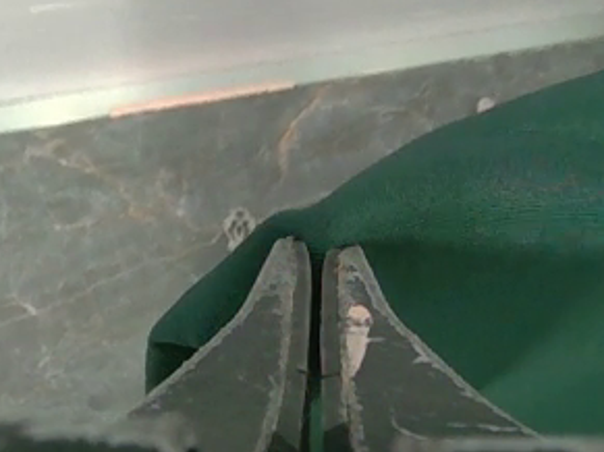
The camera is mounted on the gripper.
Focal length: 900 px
Q1. Looking at this photo, what's the depth of the surface at column 148, row 154? Use meters. Number only.
A1. 0.598

Q2. How far from the camera would you say the surface at column 212, row 187 is? Use meters. Number only.
A2. 0.594

Q3. Under 1 m from the camera, the surface at column 353, row 100?
A3. Yes.

Q4. How far off is the surface at column 335, row 90 from the surface at column 212, row 187? Use meters. Number only.
A4. 0.113

Q5. Find the real distance, not the image one, between the surface at column 362, row 52 and the surface at column 148, row 154. Use meters. Number only.
A5. 0.169

Q6. Work out how far the surface at column 362, row 52 is from the camera's viewpoint. Use meters. Number only.
A6. 0.638

Q7. Camera-to-surface at column 79, row 27 range? Use meters. Number only.
A7. 0.559

